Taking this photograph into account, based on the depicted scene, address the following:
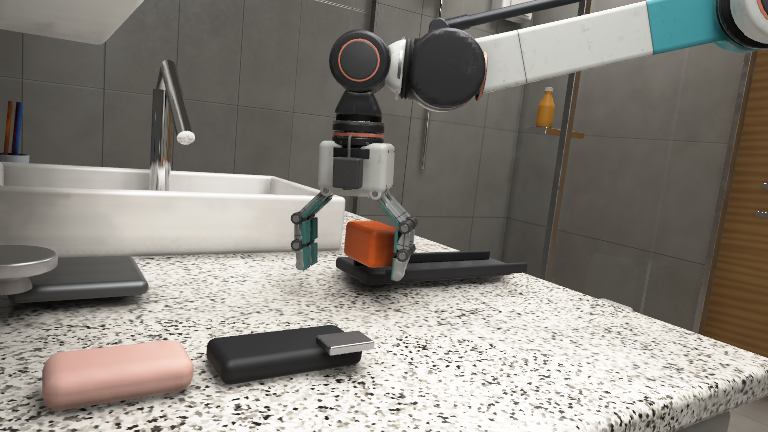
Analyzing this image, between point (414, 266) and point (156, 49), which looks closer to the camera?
point (414, 266)

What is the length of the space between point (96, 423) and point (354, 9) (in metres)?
2.873

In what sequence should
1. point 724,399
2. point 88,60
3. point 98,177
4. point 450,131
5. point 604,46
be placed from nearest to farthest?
point 724,399 → point 604,46 → point 98,177 → point 88,60 → point 450,131

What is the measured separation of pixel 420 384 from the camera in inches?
18.26

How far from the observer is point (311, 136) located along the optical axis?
9.586 ft

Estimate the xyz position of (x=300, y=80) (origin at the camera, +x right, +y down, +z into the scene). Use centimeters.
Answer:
(-44.7, -72.5, 283.3)

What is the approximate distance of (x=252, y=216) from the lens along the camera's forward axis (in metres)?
0.865

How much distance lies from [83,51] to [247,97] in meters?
0.737

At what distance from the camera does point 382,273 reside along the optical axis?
28.79 inches

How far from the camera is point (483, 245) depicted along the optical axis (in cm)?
369.6

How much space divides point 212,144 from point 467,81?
7.443ft

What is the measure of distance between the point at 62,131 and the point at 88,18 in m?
1.670

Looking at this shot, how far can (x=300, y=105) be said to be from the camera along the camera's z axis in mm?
2857

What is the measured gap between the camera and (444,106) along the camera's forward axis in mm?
602

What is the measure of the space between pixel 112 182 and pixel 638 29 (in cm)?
95.8

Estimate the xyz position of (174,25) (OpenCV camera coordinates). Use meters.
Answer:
(-0.974, -0.885, 2.462)

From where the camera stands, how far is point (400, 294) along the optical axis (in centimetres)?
73.3

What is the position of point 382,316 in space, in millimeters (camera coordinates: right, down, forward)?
(-2, 120, 633)

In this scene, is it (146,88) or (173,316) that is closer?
(173,316)

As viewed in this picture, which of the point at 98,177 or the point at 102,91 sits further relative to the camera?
the point at 102,91

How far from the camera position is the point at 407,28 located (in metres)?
3.071

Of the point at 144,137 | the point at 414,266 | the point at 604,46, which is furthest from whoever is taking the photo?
the point at 144,137

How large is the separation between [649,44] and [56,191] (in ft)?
2.581
